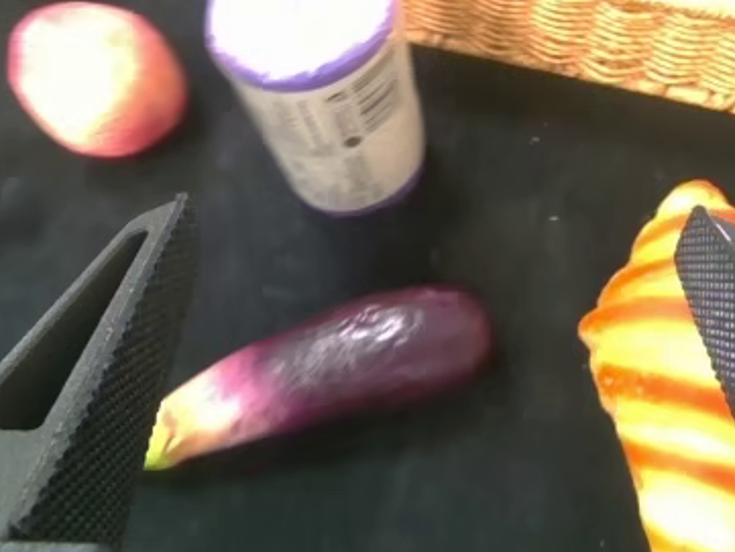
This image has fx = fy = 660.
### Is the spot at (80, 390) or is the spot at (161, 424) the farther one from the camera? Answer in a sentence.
The spot at (161, 424) is further.

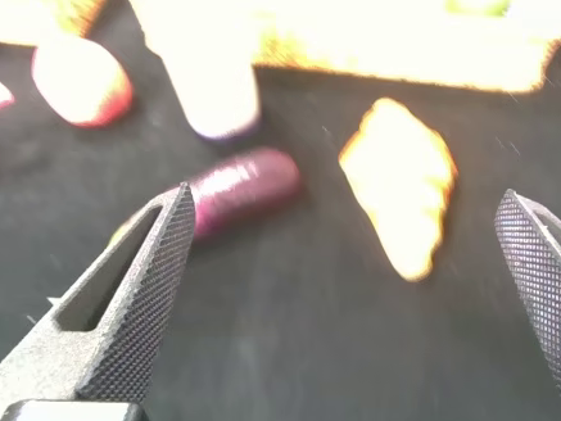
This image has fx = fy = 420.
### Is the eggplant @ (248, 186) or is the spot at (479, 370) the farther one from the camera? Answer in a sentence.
The eggplant @ (248, 186) is further.

